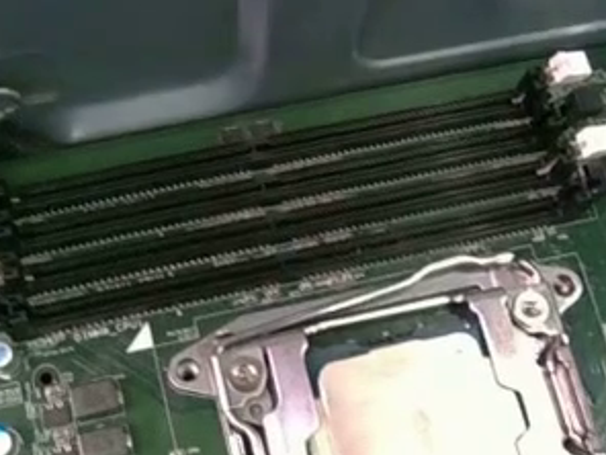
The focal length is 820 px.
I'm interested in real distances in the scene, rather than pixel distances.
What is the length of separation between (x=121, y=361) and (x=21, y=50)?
0.071m

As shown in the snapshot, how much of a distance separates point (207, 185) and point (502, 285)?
0.075 metres

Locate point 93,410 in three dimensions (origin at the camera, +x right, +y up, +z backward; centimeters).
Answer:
(-4.6, -4.0, -17.4)

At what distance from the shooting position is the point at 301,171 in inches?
8.05

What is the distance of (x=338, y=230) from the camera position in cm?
20.2

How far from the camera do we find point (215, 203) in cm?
19.9

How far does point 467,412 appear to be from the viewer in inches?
7.11

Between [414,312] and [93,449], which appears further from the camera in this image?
[414,312]

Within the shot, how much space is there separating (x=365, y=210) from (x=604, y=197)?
63 millimetres

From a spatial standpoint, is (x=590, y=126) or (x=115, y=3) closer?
(x=115, y=3)

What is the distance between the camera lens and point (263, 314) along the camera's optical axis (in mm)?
191

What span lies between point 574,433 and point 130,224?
0.375 feet

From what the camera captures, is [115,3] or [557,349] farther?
[557,349]

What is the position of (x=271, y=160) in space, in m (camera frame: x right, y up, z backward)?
(-0.008, 0.016, -0.205)

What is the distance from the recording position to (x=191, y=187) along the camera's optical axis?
0.201 m

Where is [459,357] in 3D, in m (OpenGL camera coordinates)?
(0.036, -0.030, -0.185)

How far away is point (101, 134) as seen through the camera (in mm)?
206

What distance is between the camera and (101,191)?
0.645ft

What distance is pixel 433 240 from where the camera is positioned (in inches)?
7.94

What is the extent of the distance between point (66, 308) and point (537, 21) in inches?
5.38

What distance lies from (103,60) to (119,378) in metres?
0.071
